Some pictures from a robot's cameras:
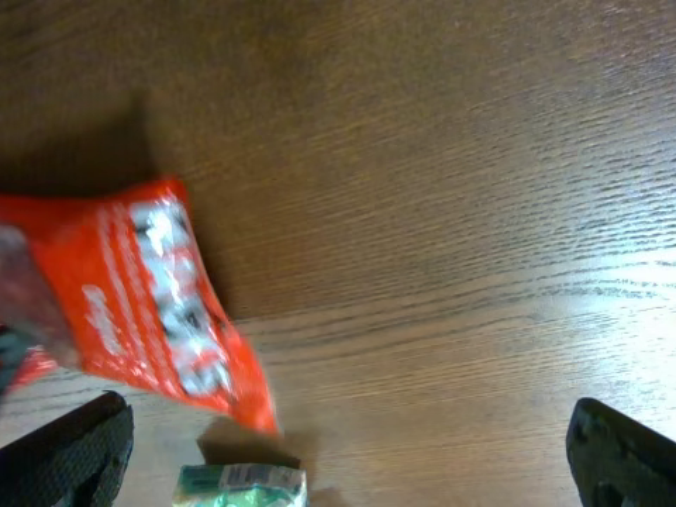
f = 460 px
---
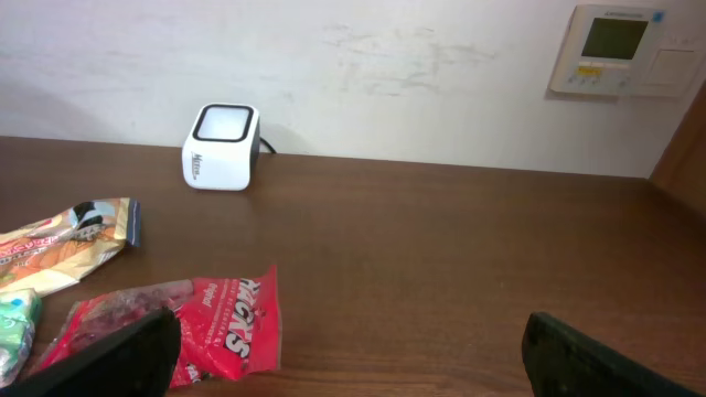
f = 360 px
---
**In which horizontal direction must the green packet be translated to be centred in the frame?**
right

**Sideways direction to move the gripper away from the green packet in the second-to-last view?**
right

